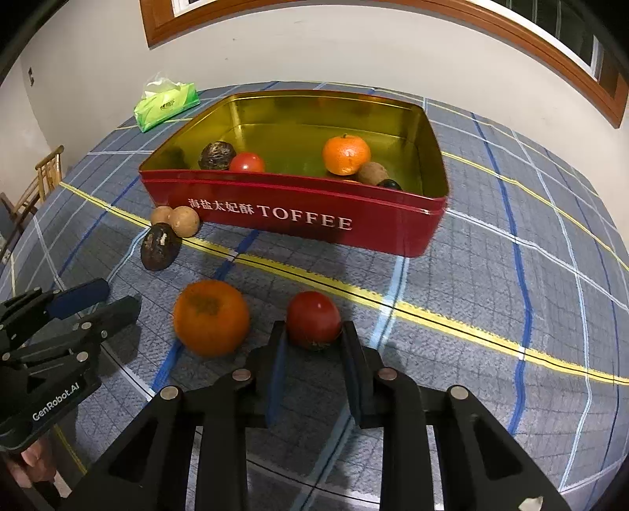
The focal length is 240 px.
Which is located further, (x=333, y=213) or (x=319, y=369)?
(x=333, y=213)

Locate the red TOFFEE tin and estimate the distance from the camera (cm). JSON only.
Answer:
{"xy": [298, 220], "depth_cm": 15.3}

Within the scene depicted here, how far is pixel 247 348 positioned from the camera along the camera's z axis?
12.5 cm

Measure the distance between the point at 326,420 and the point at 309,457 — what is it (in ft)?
0.074

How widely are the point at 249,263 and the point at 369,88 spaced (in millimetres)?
441

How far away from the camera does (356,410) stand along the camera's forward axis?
2.72 inches

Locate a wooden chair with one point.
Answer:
(35, 189)

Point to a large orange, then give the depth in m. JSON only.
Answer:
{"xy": [211, 317], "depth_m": 0.104}

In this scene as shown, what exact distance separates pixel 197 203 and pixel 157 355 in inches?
4.38

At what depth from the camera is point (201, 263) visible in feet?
0.515

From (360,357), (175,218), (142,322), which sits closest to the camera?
(360,357)

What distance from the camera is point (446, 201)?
116 mm

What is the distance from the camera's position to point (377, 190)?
12.0 cm

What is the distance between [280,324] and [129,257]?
0.157 m

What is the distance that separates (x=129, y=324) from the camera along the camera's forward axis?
0.126m

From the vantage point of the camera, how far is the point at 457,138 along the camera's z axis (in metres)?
0.264

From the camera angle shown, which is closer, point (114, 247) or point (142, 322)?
point (142, 322)

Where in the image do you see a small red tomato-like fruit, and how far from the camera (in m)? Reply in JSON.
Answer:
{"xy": [313, 320], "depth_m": 0.110}

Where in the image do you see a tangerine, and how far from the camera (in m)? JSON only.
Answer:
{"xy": [346, 154], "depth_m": 0.178}

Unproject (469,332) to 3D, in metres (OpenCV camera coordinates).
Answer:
(0.096, 0.040, 0.123)

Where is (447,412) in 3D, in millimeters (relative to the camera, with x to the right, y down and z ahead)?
(44, 48, 60)

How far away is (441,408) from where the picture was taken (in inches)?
2.46
